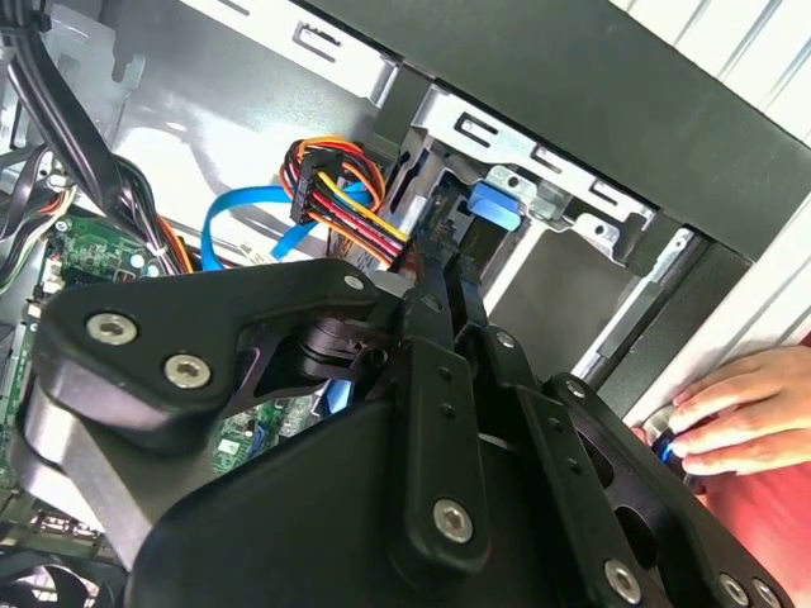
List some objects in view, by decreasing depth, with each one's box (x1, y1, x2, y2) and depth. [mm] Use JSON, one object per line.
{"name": "green circuit board", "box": [0, 214, 314, 489], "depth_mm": 292}
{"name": "black cable bundle", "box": [0, 0, 186, 274], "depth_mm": 188}
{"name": "colored power cable bundle", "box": [280, 137, 408, 266], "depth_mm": 162}
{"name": "blue plastic latch", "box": [468, 182, 521, 232], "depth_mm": 155}

